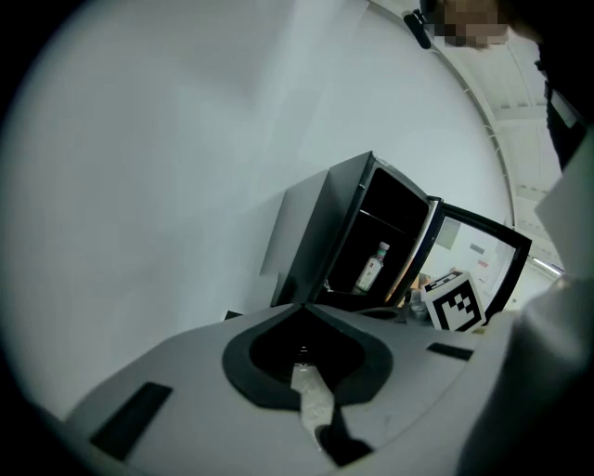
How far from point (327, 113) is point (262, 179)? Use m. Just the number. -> 0.482
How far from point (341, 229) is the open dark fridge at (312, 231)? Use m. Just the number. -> 0.243
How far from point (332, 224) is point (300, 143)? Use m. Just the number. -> 0.411
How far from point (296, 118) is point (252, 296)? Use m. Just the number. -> 0.949
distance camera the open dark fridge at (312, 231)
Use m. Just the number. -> 0.645
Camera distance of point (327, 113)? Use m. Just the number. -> 0.576
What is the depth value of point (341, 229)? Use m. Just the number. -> 0.412
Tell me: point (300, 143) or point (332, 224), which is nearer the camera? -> point (332, 224)
